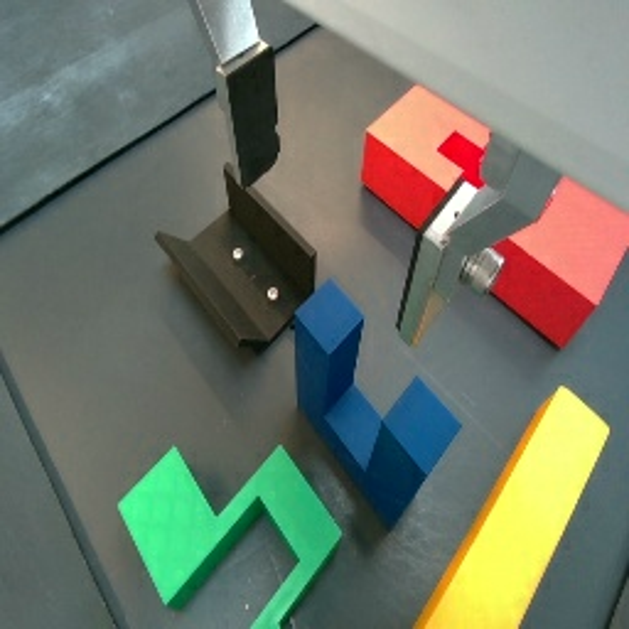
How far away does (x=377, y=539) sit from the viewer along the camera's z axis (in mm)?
268

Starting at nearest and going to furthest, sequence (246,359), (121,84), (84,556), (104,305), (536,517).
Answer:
(536,517), (84,556), (246,359), (104,305), (121,84)

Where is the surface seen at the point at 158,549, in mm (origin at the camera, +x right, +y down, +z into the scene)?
(-93, 110, 238)

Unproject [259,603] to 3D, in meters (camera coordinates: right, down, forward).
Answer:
(-0.032, 0.143, 0.251)

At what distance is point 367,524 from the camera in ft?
0.894

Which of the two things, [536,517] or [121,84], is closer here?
[536,517]

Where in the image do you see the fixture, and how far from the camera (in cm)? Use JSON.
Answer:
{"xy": [242, 266], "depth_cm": 36.4}

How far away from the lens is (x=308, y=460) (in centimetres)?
29.2

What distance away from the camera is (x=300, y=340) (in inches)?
9.42

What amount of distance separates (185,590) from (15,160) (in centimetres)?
37.1

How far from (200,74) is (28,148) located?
203 mm

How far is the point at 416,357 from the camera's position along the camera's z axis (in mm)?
330

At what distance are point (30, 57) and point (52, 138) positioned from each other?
0.063 meters

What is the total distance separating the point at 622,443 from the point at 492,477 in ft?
0.361

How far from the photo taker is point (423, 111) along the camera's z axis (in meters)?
0.392

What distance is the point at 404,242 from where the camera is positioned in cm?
38.6

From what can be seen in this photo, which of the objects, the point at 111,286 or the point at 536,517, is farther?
the point at 111,286

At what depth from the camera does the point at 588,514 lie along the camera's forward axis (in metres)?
0.275

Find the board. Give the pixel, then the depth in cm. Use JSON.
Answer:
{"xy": [345, 237], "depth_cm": 39.0}
